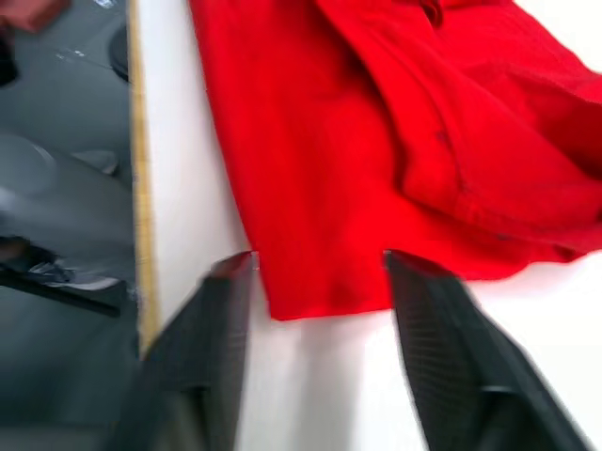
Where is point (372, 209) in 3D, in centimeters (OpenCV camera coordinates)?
(2.6, -0.5, 13.6)

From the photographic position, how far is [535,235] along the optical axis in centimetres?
12.9

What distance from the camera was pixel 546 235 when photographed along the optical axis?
129 mm

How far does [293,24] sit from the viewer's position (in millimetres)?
199

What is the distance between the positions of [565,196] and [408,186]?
2.35 inches

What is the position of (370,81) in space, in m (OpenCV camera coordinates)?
(0.034, -0.070, 0.182)

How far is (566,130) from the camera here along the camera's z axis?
153 millimetres

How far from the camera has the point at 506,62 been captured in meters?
0.186

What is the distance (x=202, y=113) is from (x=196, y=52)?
48 millimetres

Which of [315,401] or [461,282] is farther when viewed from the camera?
[315,401]

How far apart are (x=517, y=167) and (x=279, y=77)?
0.117 meters

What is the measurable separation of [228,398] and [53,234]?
0.346 m

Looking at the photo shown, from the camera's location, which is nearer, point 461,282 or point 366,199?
point 461,282

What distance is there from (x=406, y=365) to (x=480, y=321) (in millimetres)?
26

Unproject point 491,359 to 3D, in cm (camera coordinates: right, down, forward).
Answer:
(3.2, 2.3, 6.1)

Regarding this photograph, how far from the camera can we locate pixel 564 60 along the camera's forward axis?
0.661 ft

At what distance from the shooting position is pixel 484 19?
0.215 m

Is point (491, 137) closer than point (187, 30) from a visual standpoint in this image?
Yes

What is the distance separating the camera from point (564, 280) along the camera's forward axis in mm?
143

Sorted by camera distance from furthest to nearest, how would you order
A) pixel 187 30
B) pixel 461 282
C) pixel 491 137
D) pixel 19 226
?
1. pixel 19 226
2. pixel 187 30
3. pixel 491 137
4. pixel 461 282

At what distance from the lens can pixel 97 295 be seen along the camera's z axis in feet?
2.683

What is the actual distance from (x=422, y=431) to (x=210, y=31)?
0.198 m

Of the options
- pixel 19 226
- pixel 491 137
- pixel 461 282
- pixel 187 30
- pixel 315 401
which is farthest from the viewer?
pixel 19 226
